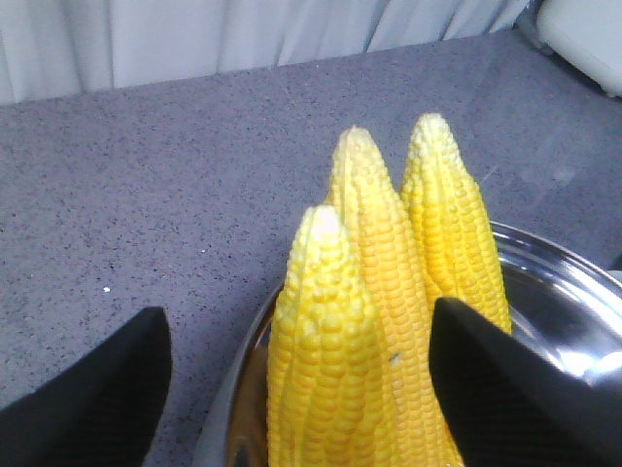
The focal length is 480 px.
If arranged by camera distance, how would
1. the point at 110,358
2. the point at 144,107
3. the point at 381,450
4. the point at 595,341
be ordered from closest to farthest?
the point at 110,358
the point at 381,450
the point at 595,341
the point at 144,107

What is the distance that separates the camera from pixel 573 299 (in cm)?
26.3

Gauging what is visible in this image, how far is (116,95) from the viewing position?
0.45 m

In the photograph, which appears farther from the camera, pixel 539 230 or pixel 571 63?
pixel 571 63

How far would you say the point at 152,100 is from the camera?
461mm

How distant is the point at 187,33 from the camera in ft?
1.49

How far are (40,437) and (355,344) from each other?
4.04 inches

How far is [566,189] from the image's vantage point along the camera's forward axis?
0.53 m

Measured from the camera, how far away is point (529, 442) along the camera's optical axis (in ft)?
0.25

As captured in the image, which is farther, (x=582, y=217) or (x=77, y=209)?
(x=582, y=217)

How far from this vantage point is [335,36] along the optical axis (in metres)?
0.58

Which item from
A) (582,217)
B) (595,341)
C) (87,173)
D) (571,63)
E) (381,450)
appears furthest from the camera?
(571,63)

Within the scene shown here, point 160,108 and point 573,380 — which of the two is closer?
point 573,380

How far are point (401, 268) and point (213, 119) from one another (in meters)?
0.32

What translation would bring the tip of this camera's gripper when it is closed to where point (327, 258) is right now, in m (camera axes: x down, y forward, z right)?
(-0.016, 0.031, 0.008)

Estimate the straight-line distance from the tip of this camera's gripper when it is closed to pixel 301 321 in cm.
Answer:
3.2

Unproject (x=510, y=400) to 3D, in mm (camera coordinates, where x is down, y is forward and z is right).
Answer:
(31, 81, 35)

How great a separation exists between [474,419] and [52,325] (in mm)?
289

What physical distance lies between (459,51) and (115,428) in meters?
0.69

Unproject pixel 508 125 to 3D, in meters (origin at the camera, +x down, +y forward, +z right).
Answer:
(-0.104, 0.580, 0.249)

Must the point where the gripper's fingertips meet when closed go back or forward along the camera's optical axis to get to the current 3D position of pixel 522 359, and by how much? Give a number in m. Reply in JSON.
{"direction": "back", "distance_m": 0.033}

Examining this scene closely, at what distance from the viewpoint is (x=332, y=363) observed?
15.2 centimetres

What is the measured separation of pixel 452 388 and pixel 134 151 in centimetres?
36.8

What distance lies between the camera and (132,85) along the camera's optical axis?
46.8 centimetres

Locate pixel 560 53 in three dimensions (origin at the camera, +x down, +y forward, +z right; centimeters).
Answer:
(-21.7, 66.4, 35.5)

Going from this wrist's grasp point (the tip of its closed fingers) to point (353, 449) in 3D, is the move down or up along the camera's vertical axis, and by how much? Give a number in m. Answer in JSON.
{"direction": "down", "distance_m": 0.048}

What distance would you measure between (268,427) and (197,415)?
0.15m
